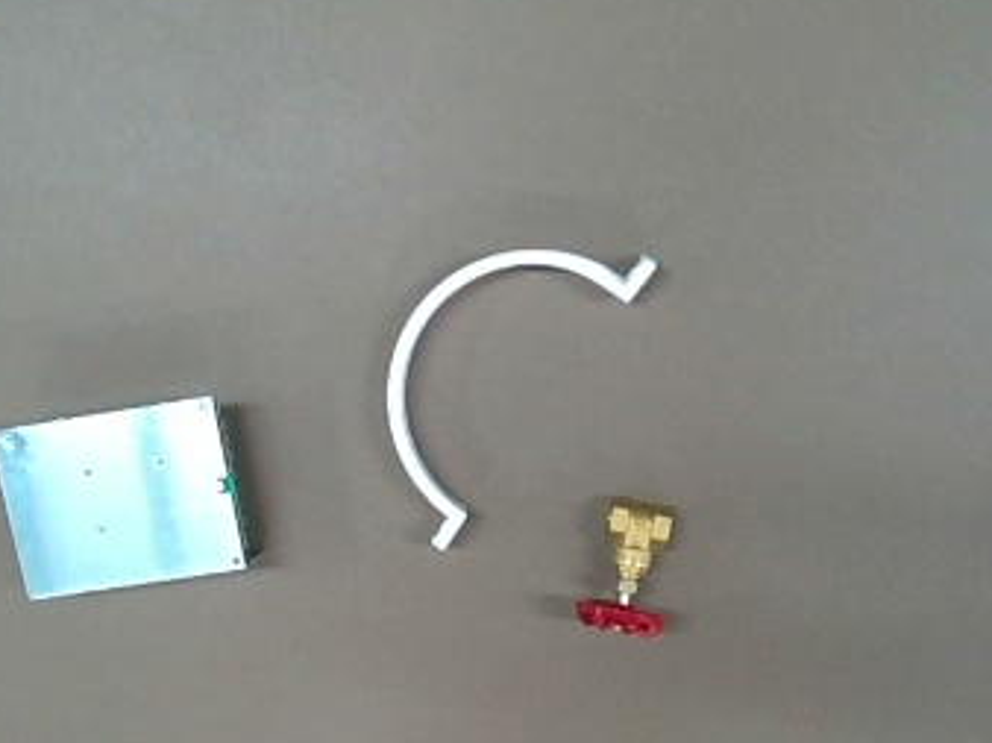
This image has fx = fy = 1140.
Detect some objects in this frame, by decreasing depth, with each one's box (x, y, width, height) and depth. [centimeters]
- brass valve: [608, 499, 67, 106], 63.6 cm
- white curved plastic part: [387, 250, 270, 299], 61.4 cm

